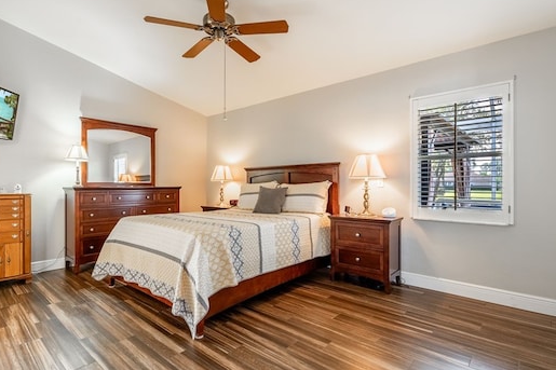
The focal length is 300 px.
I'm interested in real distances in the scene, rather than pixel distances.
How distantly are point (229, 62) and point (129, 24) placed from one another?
4.09 ft

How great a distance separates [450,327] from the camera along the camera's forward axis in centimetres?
252

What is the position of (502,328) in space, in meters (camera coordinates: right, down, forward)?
(1.77, 1.14, 2.54)

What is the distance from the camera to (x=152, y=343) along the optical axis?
2.06m

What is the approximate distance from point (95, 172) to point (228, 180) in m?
2.16

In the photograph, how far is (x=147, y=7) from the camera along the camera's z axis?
9.88 feet

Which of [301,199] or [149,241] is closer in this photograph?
[149,241]

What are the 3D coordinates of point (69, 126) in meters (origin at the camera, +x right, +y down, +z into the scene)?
(-2.94, -0.82, 4.01)

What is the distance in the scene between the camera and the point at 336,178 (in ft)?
13.5

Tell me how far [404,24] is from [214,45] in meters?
2.07

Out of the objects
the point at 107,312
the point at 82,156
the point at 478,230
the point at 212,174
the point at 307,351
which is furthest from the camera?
the point at 212,174

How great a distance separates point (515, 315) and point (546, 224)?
0.85 metres

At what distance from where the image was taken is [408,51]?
3344mm

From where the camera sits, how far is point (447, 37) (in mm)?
3065

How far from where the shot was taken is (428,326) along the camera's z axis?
2526 millimetres

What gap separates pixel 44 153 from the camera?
377 centimetres

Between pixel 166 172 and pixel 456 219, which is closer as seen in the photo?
pixel 456 219

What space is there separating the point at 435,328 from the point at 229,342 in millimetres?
1634

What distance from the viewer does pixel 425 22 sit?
9.45 ft

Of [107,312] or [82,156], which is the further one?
[82,156]

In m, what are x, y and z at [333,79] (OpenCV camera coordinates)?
(0.71, -1.41, 4.10)

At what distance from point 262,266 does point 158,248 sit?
96 centimetres

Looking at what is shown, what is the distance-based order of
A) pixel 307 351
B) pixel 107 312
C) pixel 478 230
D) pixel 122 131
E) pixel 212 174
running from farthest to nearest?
pixel 212 174 → pixel 122 131 → pixel 478 230 → pixel 107 312 → pixel 307 351
